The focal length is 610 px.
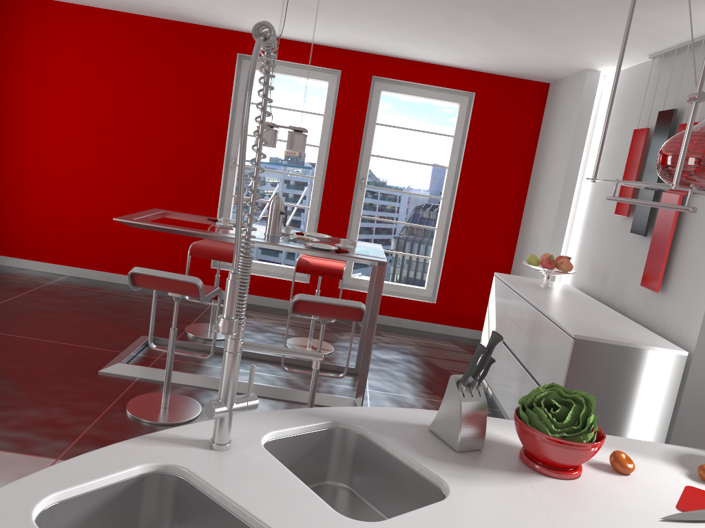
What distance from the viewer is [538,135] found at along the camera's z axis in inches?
233

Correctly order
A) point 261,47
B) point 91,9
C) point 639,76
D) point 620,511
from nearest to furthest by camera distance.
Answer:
1. point 261,47
2. point 620,511
3. point 639,76
4. point 91,9

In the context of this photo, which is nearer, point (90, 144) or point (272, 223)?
point (272, 223)

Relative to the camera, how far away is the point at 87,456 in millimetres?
1279

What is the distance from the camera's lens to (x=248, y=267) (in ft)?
4.37

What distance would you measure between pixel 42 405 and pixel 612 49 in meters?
4.22

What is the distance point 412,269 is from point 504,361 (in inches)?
83.4

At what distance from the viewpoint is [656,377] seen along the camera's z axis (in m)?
3.20

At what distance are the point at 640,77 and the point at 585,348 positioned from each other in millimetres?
2337

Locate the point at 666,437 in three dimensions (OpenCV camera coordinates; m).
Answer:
(1.74, 0.96, 3.38)

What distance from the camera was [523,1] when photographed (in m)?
3.42

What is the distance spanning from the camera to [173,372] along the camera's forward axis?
3.98 metres

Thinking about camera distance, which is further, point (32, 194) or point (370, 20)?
point (32, 194)

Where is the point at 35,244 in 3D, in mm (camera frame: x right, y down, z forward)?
(-3169, -196, 6102)

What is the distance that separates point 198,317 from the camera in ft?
17.8

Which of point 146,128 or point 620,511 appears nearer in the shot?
point 620,511

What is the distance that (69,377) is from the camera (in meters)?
3.75

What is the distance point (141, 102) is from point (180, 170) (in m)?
0.74

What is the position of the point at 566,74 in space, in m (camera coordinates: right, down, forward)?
(1.86, -1.64, 5.29)

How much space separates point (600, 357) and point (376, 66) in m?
3.70

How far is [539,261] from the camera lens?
14.9ft

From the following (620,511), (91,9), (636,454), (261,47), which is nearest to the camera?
(261,47)

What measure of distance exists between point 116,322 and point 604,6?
13.4 feet
